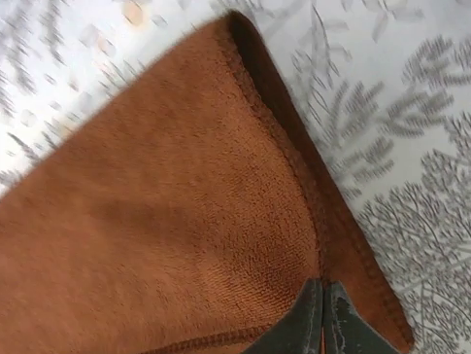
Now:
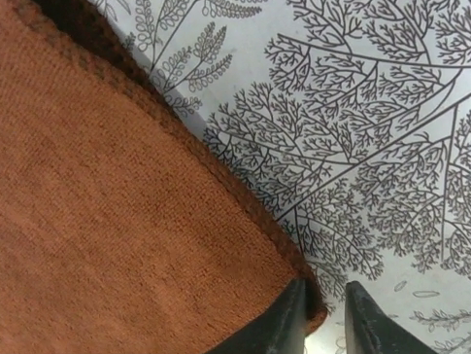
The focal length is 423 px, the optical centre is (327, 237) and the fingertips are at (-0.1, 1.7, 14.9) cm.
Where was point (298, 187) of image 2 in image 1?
[429, 265]
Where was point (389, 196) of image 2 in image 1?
out of view
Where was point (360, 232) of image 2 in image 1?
out of view
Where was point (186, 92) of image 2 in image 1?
[351, 184]
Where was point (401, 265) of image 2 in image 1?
out of view
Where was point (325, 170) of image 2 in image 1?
[454, 255]
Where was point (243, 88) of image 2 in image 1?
[398, 185]
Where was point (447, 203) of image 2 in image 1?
out of view
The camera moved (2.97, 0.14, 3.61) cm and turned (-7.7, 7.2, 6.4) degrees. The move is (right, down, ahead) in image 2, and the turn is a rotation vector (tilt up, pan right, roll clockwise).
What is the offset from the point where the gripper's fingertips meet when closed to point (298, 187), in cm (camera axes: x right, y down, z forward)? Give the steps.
In image 1: (429, 265)
Lens distortion: small
With the camera's turn undone = (429, 265) rotated by (7.7, -7.2, -6.4) degrees = (374, 200)
Parallax in x = 374 − 298 = 76 px
Pixels from centre = 374 − 327 = 47 px
Depth = (focal length × move right − pixels from centre × move ahead) ÷ parallax = (423 × 2.97 − 47 × 3.61) ÷ 76 = (1256.31 − 169.67) ÷ 76 = 1086.64 ÷ 76 = 14.3 cm
Right of the camera = (x − centre x) × depth ÷ focal length = (298 − 327) × 14.3 ÷ 423 = -1.0 cm
Down from the camera = (y − centre y) × depth ÷ focal length = (187 − 237) × 14.3 ÷ 423 = -1.7 cm
From the fingertips = (right, down, depth) − fingertips = (-1.0, -1.7, 14.3) − (-0.1, 1.7, 14.9) = (-0.9, -3.4, -0.6) cm
Is that point where the fingertips would close? no
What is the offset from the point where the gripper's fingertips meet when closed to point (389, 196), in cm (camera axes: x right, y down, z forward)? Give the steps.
In image 1: out of view, so can't triangulate
Depth ≈ 13.9 cm
Right of the camera = (x − centre x) × depth ÷ focal length = (389 − 327) × 13.9 ÷ 423 = 2.0 cm
Down from the camera = (y − centre y) × depth ÷ focal length = (196 − 237) × 13.9 ÷ 423 = -1.3 cm
From the fingertips = (right, down, depth) − fingertips = (2.0, -1.3, 13.9) − (-0.1, 1.7, 14.9) = (2.1, -3.0, -1.0) cm
Is that point where the fingertips would close? no
